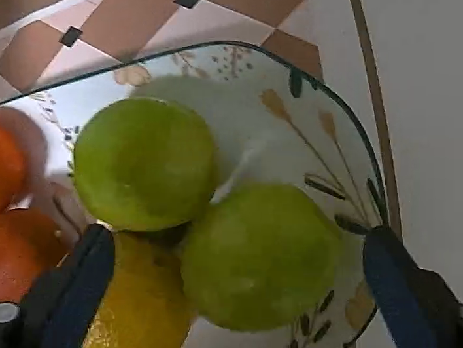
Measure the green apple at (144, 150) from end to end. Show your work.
Physical size: about 5.1 cm
Opposite edges: (144, 97), (144, 231)
Size in pixels = 231 - 97 = 134 px
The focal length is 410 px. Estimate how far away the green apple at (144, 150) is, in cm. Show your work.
Depth = focal length * physical size / size in pixels = 410 * 5.1 / 134 = 15.6 cm
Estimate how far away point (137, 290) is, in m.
0.136
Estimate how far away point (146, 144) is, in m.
0.144
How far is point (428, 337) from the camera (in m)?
0.068
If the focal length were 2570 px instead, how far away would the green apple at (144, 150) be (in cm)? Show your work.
Depth = focal length * physical size / size in pixels = 2570 * 5.1 / 134 = 97.8 cm
